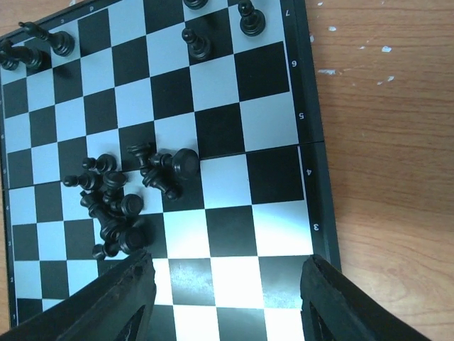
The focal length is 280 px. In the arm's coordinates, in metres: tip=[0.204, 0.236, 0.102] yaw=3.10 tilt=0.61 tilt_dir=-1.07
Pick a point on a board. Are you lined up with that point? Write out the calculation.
Board: at (232, 244)
Going straight down, the gripper lands at: (274, 226)
Offset right in the picture ≈ -0.027 m
Offset up in the picture ≈ -0.012 m
Picture right, in the arm's axes = (cos(yaw), sin(yaw)) = (cos(3.10), sin(3.10)) = (-0.999, 0.042)
Picture up, in the arm's axes = (-sin(yaw), cos(yaw)) = (-0.042, -0.999)
Move = offset right * picture right + offset up * picture up = -0.027 * (-0.999, 0.042) + (-0.012) * (-0.042, -0.999) = (0.027, 0.011) m
Target = tip + move = (0.204, 0.236) + (0.027, 0.011) = (0.231, 0.247) m
Distance to move = sqrt(0.027^2 + 0.011^2) = 0.029 m
Lined up (within 0.02 m)? 0.029 >= 0.02, so no
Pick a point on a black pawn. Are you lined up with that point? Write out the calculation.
Black pawn: at (252, 23)
Going straight down, the gripper lands at: (274, 226)
Offset right in the picture ≈ -0.009 m
Offset up in the picture ≈ 0.122 m
Picture right, in the arm's axes = (cos(yaw), sin(yaw)) = (cos(3.10), sin(3.10)) = (-0.999, 0.042)
Picture up, in the arm's axes = (-sin(yaw), cos(yaw)) = (-0.042, -0.999)
Move = offset right * picture right + offset up * picture up = -0.009 * (-0.999, 0.042) + 0.122 * (-0.042, -0.999) = (0.004, -0.122) m
Target = tip + move = (0.204, 0.236) + (0.004, -0.122) = (0.208, 0.114) m
Distance to move = sqrt(0.004^2 + (-0.122)^2) = 0.122 m
Lined up (within 0.02 m)? 0.122 >= 0.02, so no
